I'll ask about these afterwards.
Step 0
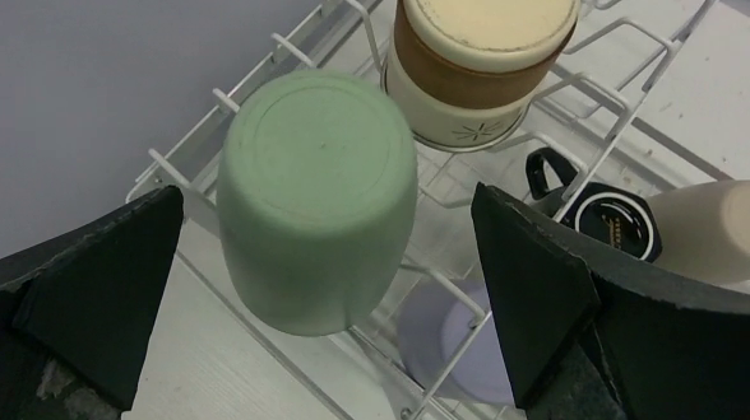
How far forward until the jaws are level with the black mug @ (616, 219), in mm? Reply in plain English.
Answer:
About 83 millimetres along the axis.
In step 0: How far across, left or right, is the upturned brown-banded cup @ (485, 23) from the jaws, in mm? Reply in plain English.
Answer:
Best guess: 56 millimetres to the right.
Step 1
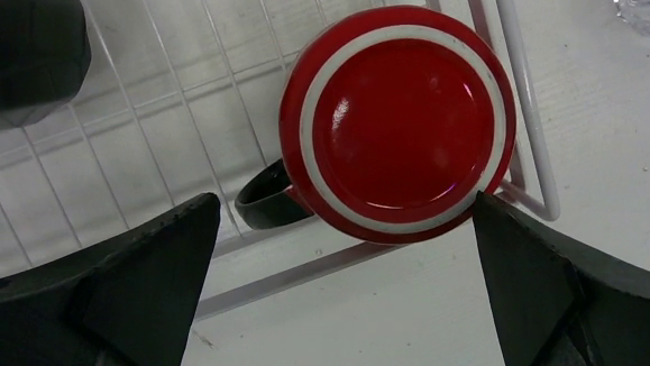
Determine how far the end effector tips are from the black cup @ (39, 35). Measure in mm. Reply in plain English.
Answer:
Around 140 millimetres to the black cup @ (39, 35).
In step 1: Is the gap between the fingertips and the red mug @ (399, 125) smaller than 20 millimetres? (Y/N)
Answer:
N
